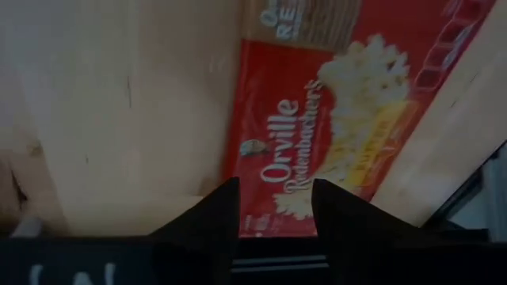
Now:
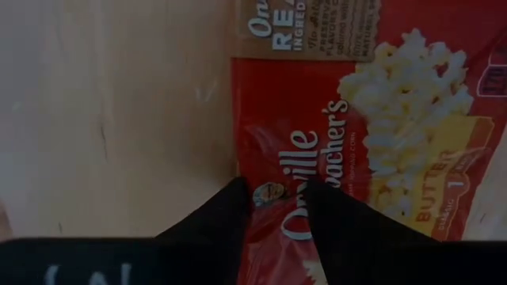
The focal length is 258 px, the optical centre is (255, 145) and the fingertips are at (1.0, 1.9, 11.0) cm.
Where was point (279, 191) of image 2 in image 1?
[261, 146]
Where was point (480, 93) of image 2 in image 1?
[416, 85]
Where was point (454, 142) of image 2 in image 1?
[390, 117]
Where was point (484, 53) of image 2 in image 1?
[421, 56]
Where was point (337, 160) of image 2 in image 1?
[310, 126]
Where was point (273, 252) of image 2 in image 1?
[251, 189]
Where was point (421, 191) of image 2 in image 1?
[364, 151]
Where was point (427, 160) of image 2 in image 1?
[371, 129]
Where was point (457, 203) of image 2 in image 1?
[385, 159]
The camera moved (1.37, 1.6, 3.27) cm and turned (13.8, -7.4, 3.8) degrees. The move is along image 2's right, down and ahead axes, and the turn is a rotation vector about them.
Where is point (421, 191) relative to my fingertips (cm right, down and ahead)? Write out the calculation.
In image 1: (364, 151)
Lens distortion: small, but the parallax is too slight for a reliable depth
Depth ≈ 10.7 cm
Right of the camera = (x − centre x) × depth ÷ focal length = (421 − 255) × 10.7 ÷ 258 = 6.9 cm
Down from the camera = (y − centre y) × depth ÷ focal length = (191 − 145) × 10.7 ÷ 258 = 1.9 cm
From the fingertips = (right, down, depth) − fingertips = (6.9, 1.9, 10.7) − (1.0, 1.9, 11.0) = (5.9, 0.0, -0.3) cm
Between the fingers? no
